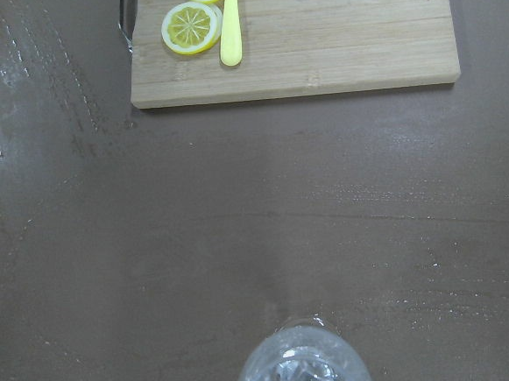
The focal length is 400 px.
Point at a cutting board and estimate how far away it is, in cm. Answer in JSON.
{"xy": [350, 49], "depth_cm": 40.7}
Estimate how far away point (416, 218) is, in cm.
38.3
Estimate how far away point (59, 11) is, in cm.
46.0
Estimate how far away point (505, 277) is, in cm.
36.7
